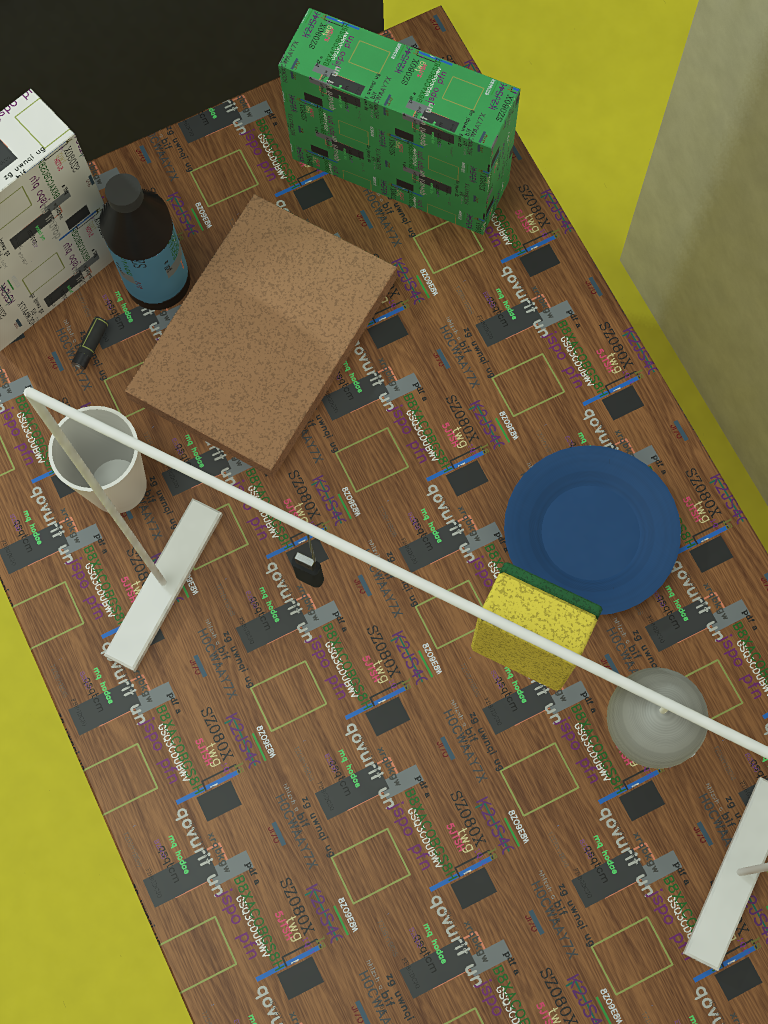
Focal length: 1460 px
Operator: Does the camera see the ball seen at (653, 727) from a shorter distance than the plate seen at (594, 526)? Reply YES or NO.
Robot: YES
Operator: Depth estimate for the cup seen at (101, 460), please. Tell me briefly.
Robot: I'd say 1.32 meters.
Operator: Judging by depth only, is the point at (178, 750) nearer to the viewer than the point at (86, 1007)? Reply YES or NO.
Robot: YES
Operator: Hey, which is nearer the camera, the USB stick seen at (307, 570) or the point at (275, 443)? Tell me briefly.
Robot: The USB stick seen at (307, 570).
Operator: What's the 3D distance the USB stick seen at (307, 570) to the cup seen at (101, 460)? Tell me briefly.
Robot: About 0.48 meters apart.
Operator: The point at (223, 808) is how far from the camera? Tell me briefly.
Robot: The point at (223, 808) sits about 1.24 meters away.
